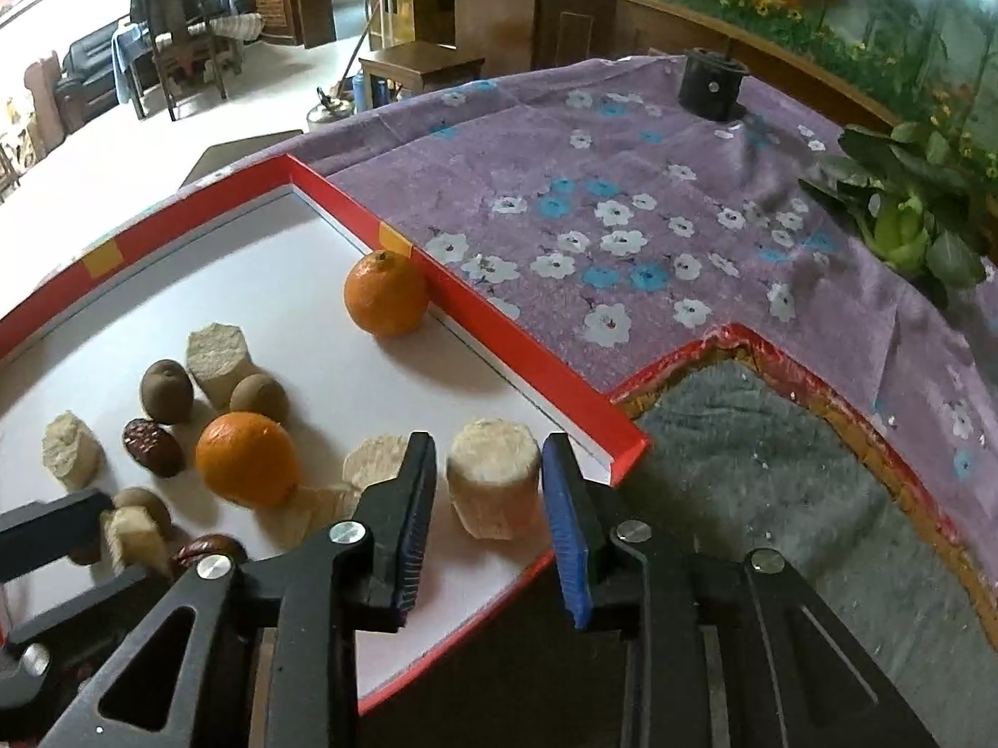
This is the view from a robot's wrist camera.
width of the pale round chunk located at (495, 459) (centimetres)?

approximately 2.3 cm

Report the depth value at the tray. Report lengths in centimetres.

approximately 22.1 cm

